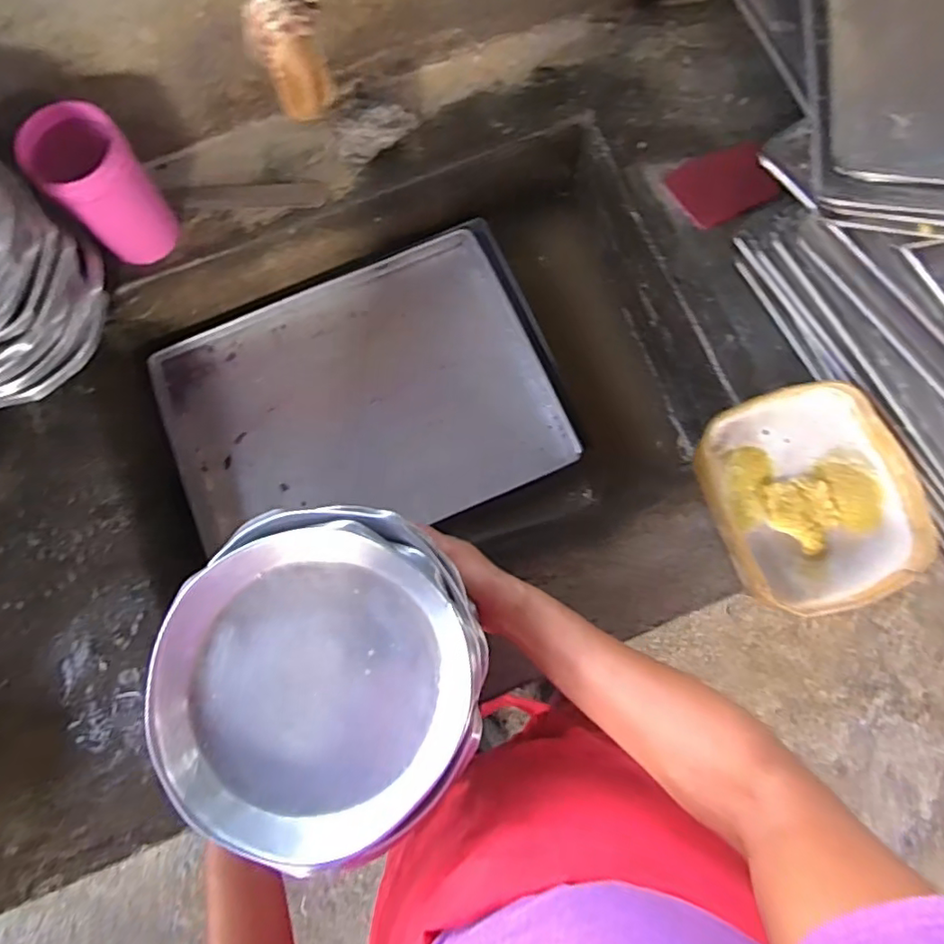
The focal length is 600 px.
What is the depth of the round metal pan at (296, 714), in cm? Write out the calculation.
Opposite edges: (316, 508), (316, 872)
Real size ≈ 24.2 cm
Apparent size = 872 − 508 = 364 px
Distance = focal length × real size ÷ apparent size = 600 × 24.2 ÷ 364 = 39.9 cm
